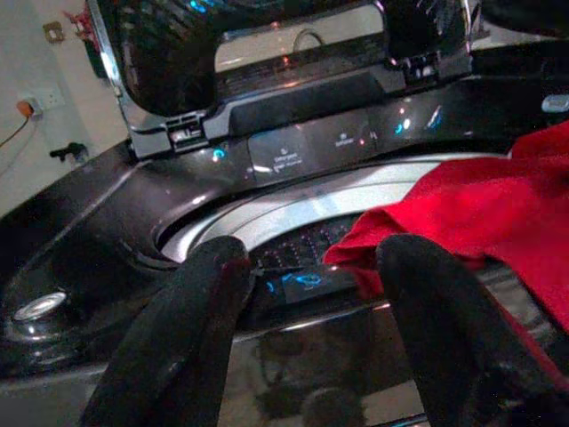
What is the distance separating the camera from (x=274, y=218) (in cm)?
57.0

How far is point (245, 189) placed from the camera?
1.827 ft

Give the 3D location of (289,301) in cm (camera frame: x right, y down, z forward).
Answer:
(0.1, 3.5, 14.7)

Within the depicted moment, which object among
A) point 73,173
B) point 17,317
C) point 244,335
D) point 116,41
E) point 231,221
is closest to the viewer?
point 244,335

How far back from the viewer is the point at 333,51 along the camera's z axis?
0.536 meters

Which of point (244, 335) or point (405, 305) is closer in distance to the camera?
point (405, 305)

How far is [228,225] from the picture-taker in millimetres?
547

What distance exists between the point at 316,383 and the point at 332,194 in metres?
0.472

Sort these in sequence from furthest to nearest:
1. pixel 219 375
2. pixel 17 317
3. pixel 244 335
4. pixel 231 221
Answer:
pixel 231 221, pixel 17 317, pixel 244 335, pixel 219 375

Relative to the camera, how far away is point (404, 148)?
558 millimetres

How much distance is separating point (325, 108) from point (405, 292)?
1.570ft

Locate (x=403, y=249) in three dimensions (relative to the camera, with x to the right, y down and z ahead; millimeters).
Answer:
(30, 9, 93)

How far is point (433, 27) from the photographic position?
1.588 ft

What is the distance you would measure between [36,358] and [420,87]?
0.542 m

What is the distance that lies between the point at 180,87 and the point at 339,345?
0.424m

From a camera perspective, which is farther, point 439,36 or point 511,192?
point 439,36

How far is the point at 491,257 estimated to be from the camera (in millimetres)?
141

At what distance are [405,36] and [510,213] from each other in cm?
41.3

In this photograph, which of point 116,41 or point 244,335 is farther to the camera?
point 116,41

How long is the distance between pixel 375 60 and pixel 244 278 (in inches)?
19.57

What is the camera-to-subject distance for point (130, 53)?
0.432 meters

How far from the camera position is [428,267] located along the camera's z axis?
8.1 centimetres

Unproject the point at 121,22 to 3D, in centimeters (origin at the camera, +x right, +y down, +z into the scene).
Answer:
(-19.4, -22.5, 41.8)
